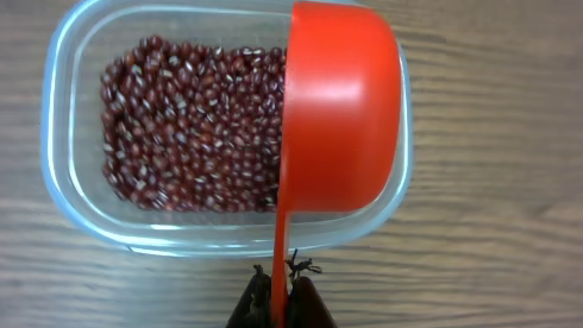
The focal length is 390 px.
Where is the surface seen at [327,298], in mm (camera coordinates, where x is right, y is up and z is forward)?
(22, -83, 240)

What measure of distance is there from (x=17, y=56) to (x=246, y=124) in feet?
0.464

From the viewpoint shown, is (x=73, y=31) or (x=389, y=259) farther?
(x=389, y=259)

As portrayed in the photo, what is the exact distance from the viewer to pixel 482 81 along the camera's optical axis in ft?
0.888

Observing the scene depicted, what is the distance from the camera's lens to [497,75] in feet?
0.896

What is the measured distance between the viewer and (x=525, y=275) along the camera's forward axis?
266 mm

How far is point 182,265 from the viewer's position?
0.743 ft

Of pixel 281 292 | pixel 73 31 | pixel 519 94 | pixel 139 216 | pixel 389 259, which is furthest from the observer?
pixel 519 94

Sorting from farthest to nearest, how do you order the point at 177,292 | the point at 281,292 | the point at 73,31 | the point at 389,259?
the point at 389,259 > the point at 177,292 > the point at 73,31 > the point at 281,292

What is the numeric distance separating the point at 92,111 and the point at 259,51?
0.089m

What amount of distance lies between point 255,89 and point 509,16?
206 mm

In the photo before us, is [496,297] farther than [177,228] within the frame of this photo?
Yes

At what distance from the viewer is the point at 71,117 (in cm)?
15.9

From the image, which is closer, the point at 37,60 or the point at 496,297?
the point at 37,60

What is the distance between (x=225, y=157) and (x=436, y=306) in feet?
0.550

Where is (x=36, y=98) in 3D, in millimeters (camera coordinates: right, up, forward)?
(-146, 38, 219)

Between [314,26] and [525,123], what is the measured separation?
24.2cm

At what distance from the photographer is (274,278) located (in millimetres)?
81

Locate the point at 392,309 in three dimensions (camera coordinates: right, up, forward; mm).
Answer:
(64, -92, 247)

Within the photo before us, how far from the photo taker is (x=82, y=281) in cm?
21.6

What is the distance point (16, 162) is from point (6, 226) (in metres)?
0.036

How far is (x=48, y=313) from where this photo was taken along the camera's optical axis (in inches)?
8.34

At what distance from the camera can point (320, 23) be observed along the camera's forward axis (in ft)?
0.310
